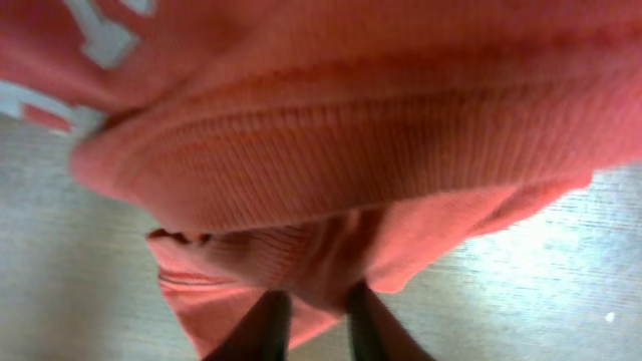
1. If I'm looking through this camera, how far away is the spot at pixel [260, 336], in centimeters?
It's about 6.2 centimeters away.
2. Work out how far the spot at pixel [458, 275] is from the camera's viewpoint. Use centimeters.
I'd say 14.7 centimeters.
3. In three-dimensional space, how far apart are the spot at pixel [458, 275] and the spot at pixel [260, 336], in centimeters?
About 11.4 centimeters.
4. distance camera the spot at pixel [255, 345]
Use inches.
About 2.3 inches from the camera.
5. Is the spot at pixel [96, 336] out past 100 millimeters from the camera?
Yes.
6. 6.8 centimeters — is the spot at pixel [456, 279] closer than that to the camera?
No.
